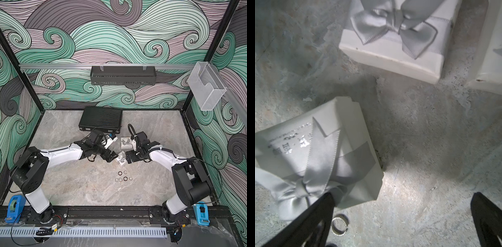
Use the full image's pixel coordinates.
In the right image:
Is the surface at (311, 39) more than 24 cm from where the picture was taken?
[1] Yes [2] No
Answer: 2
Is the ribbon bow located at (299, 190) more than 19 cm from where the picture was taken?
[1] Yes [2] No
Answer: 2
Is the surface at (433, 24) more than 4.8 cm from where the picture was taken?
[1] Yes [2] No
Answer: 1
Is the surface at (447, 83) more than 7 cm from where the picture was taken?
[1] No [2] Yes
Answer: 2
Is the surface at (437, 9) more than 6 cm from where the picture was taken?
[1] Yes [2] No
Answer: 1
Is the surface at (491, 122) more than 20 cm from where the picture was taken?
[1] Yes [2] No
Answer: 2
